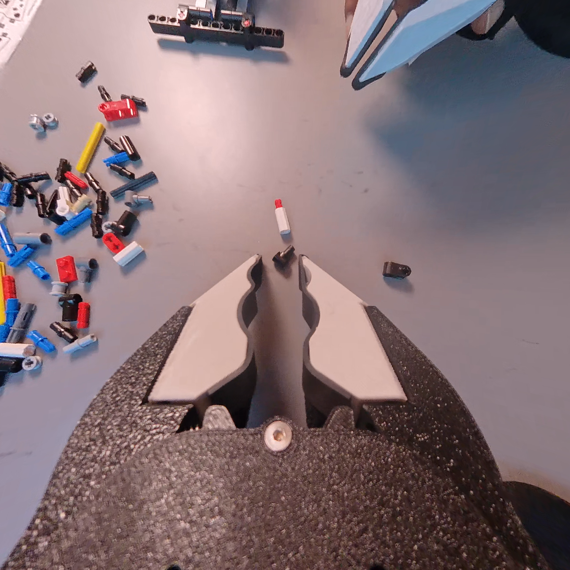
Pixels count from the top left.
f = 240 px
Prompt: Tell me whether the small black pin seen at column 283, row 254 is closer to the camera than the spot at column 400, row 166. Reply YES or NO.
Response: YES

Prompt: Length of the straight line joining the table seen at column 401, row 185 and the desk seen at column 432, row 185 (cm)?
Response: Looks like 2.2 cm.

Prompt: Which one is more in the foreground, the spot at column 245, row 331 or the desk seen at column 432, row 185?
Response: Closer: the spot at column 245, row 331

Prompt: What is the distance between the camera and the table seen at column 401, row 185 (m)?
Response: It's about 0.169 m away.

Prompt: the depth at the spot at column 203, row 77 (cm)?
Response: That's 18.5 cm.

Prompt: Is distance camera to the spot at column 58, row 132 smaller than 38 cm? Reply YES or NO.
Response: YES

